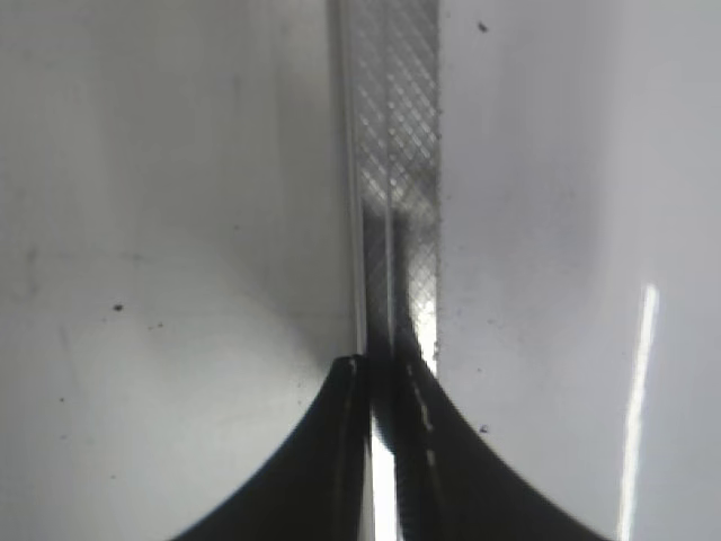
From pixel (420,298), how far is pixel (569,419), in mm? 48 millimetres
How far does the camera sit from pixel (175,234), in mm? 101 millimetres
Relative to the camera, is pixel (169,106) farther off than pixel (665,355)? nope
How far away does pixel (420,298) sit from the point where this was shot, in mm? 106 millimetres
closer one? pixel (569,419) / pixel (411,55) pixel (411,55)
